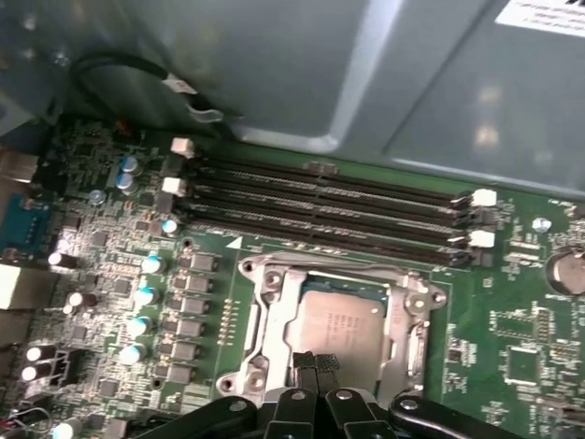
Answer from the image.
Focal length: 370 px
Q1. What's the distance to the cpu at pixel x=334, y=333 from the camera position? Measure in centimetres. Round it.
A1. 17 cm.

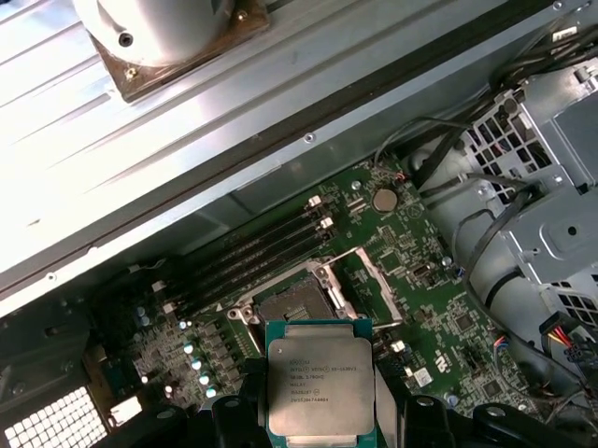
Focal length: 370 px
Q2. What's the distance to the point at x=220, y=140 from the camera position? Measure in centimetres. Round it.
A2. 33 cm.

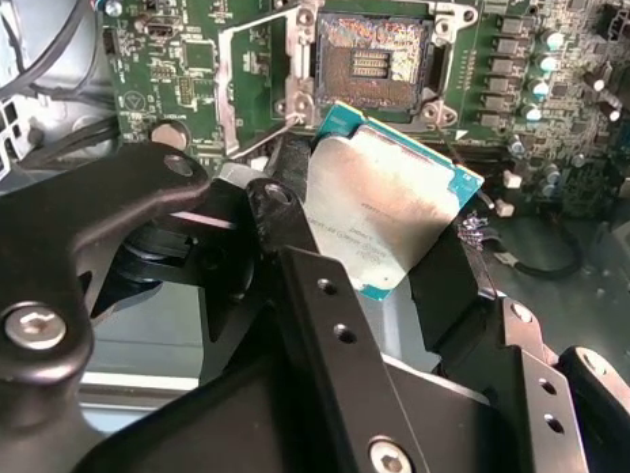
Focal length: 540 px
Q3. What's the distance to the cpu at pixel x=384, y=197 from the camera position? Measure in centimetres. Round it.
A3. 13 cm.

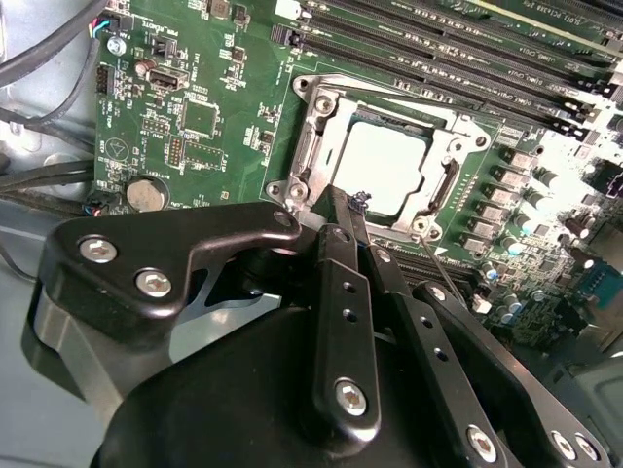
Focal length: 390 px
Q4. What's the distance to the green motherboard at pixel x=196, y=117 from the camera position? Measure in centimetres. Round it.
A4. 19 cm.

